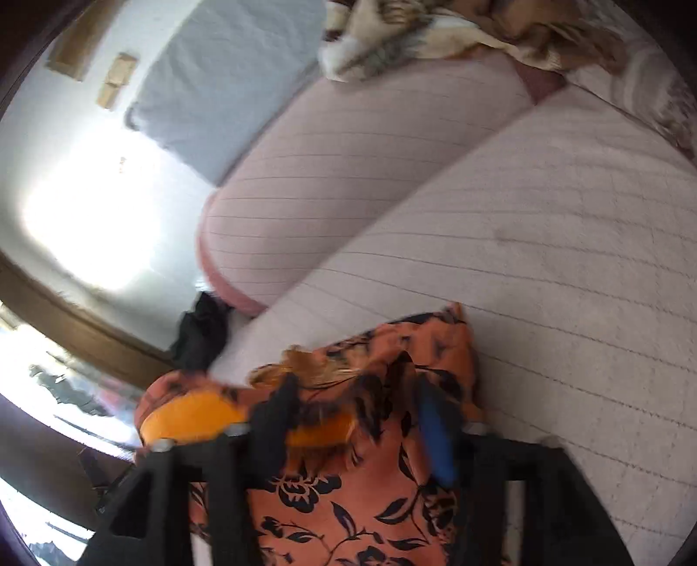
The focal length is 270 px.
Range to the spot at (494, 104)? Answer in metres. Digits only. 0.259
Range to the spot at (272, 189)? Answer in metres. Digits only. 0.404
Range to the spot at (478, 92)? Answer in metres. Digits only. 0.252
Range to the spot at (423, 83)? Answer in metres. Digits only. 0.263
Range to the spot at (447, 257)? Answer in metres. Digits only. 0.260
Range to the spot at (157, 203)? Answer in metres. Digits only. 0.637
